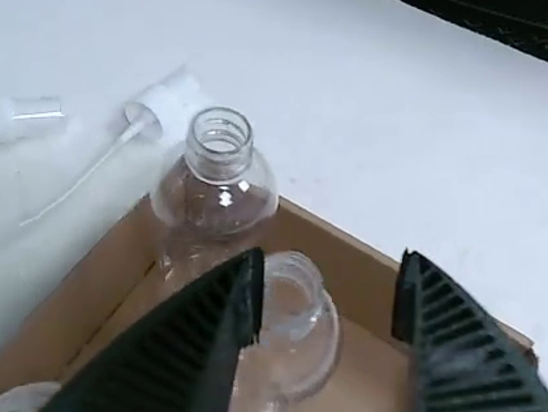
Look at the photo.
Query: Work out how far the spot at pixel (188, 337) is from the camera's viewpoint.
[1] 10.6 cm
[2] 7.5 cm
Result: 1
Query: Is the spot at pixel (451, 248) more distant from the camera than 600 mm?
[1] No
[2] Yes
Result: 1
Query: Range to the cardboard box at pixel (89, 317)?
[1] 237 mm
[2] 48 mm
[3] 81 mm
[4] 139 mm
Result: 1
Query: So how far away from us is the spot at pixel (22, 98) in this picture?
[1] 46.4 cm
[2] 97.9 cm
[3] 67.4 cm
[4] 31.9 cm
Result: 4
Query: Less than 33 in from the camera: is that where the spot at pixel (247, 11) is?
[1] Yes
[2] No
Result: 1
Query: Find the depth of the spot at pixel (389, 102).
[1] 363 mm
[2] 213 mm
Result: 1
